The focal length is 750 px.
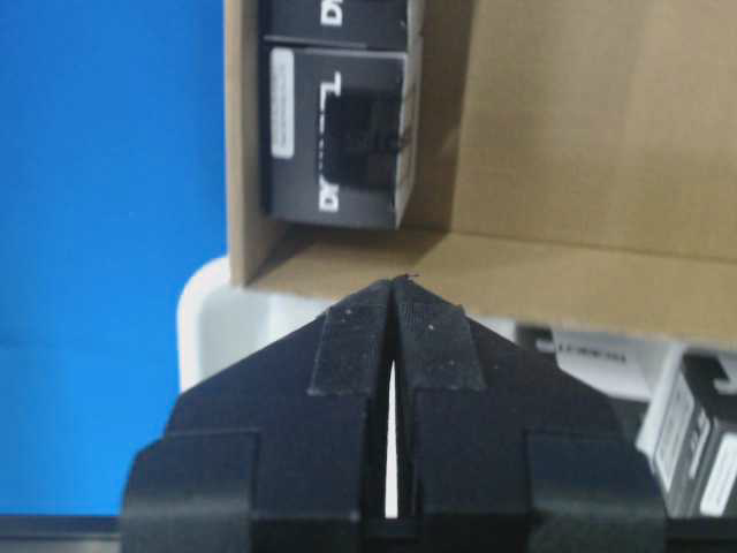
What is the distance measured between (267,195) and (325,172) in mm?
23

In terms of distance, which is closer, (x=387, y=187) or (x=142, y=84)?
(x=387, y=187)

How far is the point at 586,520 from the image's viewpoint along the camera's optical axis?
0.078 metres

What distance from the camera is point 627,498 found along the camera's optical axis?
0.077 metres

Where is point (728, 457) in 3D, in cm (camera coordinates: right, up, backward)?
(13.3, -6.3, -27.3)

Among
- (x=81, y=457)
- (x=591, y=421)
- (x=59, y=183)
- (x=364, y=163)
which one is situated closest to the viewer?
(x=591, y=421)

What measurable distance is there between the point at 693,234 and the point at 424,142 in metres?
0.111

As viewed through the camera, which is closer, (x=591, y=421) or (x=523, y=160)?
(x=591, y=421)

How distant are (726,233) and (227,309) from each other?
203 mm

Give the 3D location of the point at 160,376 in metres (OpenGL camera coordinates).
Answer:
(-0.099, -0.043, -0.364)

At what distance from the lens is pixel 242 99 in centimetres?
23.1

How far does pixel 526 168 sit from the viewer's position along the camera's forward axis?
0.291 meters

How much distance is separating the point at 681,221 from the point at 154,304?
22.9cm

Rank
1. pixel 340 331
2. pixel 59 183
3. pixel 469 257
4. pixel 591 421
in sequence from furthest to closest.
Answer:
pixel 59 183 → pixel 469 257 → pixel 340 331 → pixel 591 421

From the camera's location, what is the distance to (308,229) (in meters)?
0.302

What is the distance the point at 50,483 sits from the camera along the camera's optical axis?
1.332 feet

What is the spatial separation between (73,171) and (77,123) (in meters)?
0.022

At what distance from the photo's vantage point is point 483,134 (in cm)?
28.9

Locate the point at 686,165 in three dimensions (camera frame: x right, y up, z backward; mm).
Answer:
(122, 46, -281)

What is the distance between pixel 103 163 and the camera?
32.1 centimetres

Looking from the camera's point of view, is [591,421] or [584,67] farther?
[584,67]

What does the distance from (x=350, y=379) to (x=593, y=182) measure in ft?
0.714

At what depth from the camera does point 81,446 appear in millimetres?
391
